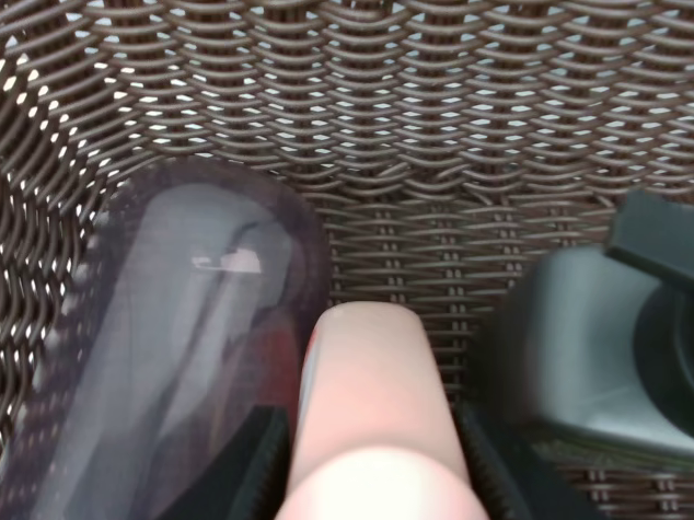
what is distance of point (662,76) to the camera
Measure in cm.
Point (662,76) sits about 20 cm away.
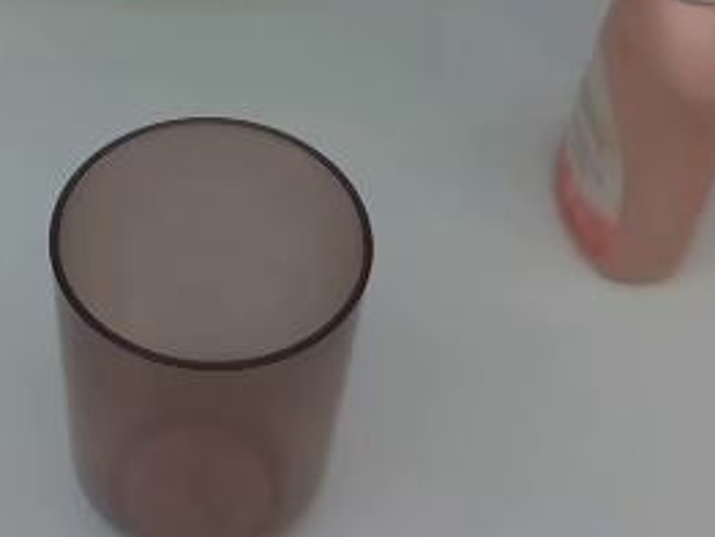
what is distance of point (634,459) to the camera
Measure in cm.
Point (634,459) sits about 45 cm away.
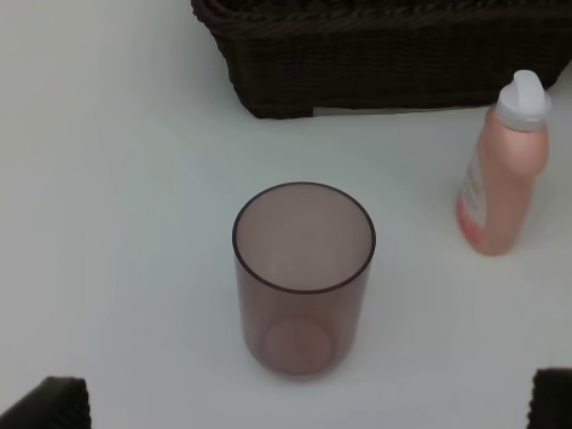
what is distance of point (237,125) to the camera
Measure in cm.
Point (237,125) sits about 55 cm away.
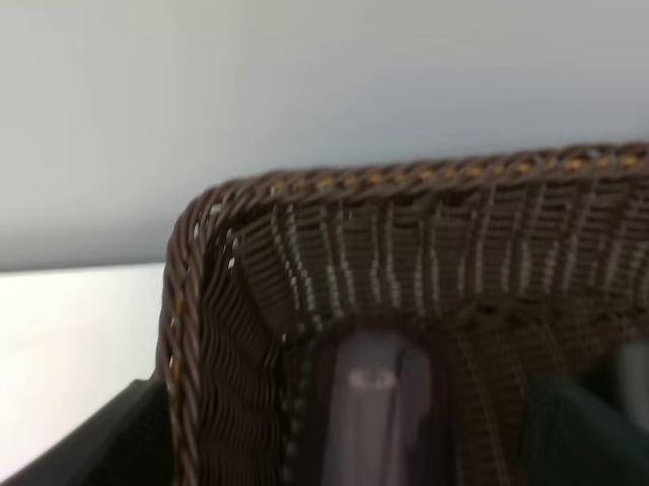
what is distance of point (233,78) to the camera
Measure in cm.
Point (233,78) sits about 27 cm away.
